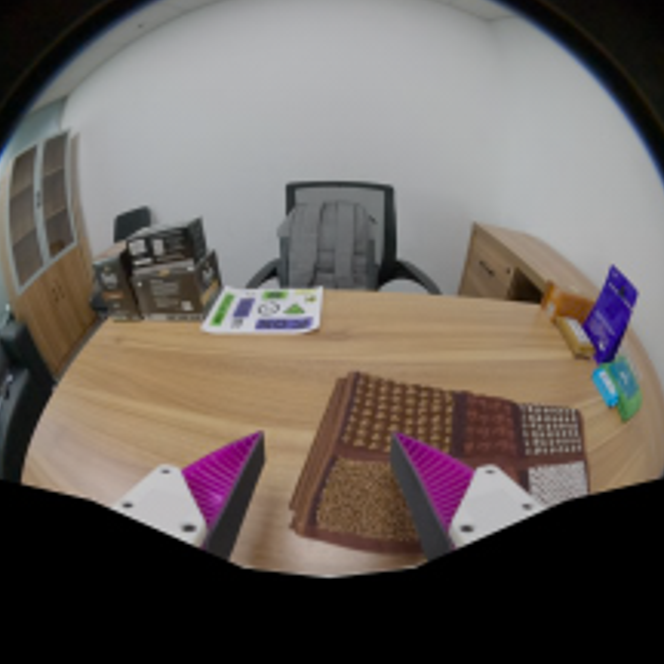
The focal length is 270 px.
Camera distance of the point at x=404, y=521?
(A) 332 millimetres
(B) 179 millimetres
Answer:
(B)
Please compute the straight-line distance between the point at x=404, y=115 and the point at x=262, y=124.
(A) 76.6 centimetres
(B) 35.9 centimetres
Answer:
(A)
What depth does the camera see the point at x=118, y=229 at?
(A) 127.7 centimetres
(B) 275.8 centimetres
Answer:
(A)
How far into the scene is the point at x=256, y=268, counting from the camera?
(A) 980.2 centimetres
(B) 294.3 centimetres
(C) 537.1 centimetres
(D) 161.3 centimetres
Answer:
(D)
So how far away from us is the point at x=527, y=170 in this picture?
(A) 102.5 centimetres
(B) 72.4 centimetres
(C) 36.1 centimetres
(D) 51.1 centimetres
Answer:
(A)
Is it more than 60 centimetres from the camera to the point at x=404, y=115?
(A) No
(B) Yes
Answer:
(B)
